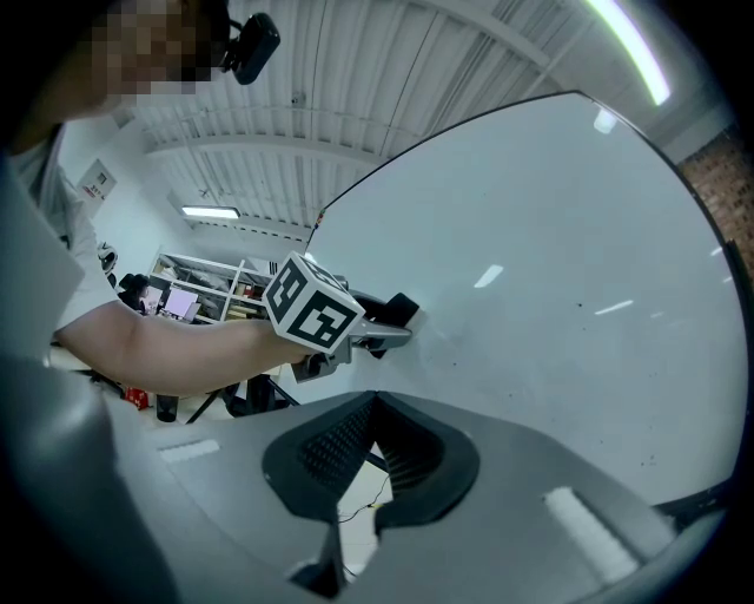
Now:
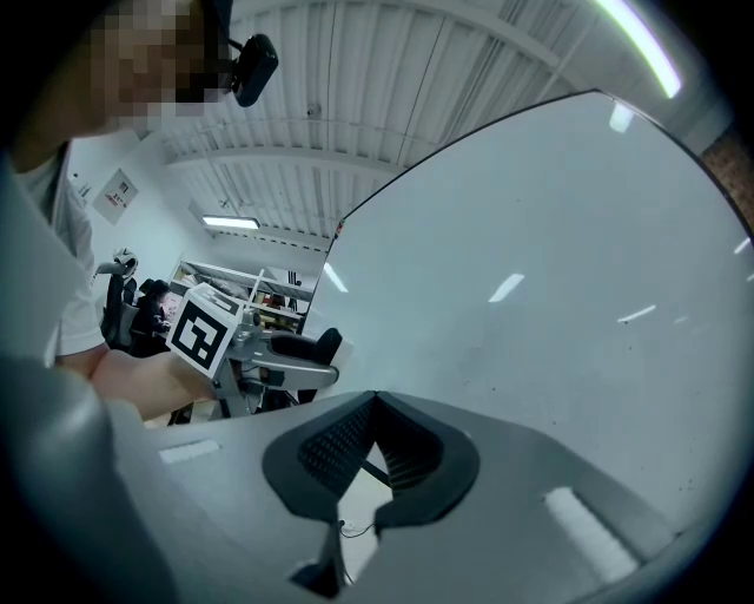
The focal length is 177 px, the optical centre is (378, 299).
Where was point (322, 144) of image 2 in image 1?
[305, 133]
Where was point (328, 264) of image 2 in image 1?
[309, 254]
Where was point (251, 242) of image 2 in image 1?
[231, 232]
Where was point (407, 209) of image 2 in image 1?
[384, 200]
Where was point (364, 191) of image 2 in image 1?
[347, 181]
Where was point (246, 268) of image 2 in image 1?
[227, 259]
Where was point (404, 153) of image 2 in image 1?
[388, 144]
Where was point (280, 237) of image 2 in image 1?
[261, 227]
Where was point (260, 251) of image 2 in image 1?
[241, 242]
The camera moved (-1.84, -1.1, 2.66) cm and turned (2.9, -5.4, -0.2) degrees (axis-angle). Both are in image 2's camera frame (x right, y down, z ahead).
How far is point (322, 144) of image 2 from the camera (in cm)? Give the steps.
Same point in image 1: (305, 133)
Lens distortion: too large to triangulate
Depth: about 150.0 cm
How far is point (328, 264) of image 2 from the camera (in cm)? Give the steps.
Same point in image 1: (309, 254)
Lens distortion: small
With the camera's turn undone = (309, 254) rotated by (-2.9, 5.4, 0.2) degrees = (328, 264)
Parallax in x = 328 - 328 = 0 px, too small to triangulate
Depth: about 80.3 cm
